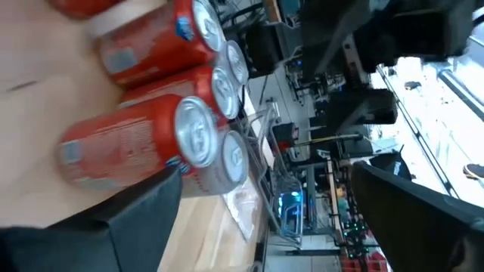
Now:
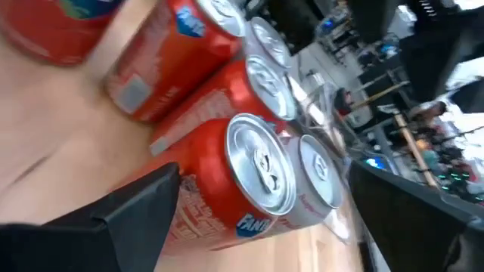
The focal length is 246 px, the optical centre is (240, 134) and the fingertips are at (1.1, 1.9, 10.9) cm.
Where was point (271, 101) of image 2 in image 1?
[222, 102]
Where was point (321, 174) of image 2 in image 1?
[235, 161]
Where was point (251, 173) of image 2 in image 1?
[187, 135]
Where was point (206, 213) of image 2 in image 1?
[150, 147]
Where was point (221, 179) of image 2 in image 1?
[166, 132]
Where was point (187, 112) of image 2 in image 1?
[158, 89]
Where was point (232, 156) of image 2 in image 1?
[178, 121]
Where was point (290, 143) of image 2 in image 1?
[223, 134]
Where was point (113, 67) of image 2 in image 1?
[111, 34]
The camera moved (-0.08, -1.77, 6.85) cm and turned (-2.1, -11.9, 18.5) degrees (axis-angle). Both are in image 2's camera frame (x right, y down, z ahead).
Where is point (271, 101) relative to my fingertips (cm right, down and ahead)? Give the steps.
Match in image 1: (222, 102)
Lens distortion: small
Without the rotation = (222, 102) rotated by (2.1, 11.9, -18.5) degrees = (262, 92)
Parallax in x = 262 - 271 = -9 px, too small to triangulate
Depth: about 16.6 cm
Right of the camera = (x - centre x) * depth / focal length = (271 - 240) * 16.6 / 246 = 2.1 cm
Down from the camera = (y - centre y) * depth / focal length = (101 - 134) * 16.6 / 246 = -2.2 cm
Offset = (right, down, depth) - fingertips = (2.1, -2.2, 16.6) - (1.1, 1.9, 10.9) = (1.0, -4.1, 5.7) cm
Would closing now pinch that exact spot? no
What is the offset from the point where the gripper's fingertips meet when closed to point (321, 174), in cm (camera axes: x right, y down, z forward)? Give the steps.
Match in image 1: (235, 161)
Lens distortion: small
Without the rotation = (235, 161) rotated by (2.1, 11.9, -18.5) degrees = (293, 144)
Parallax in y = 144 - 174 = -30 px
Pixels from centre = 144 - 134 = 10 px
Depth = (focal length * move down - pixels from centre * move ahead) / parallax = (246 * (-1.77) - 10 * 6.85) / (-30) = (-435.42 - 68.5) / (-30) = -503.92 / (-30) = 16.8 cm
Right of the camera = (x - centre x) * depth / focal length = (321 - 240) * 16.8 / 246 = 5.5 cm
Down from the camera = (y - centre y) * depth / focal length = (174 - 134) * 16.8 / 246 = 2.7 cm
Offset = (right, down, depth) - fingertips = (5.5, 2.7, 16.8) - (1.1, 1.9, 10.9) = (4.4, 0.8, 5.9) cm
Would closing now pinch that exact spot? no
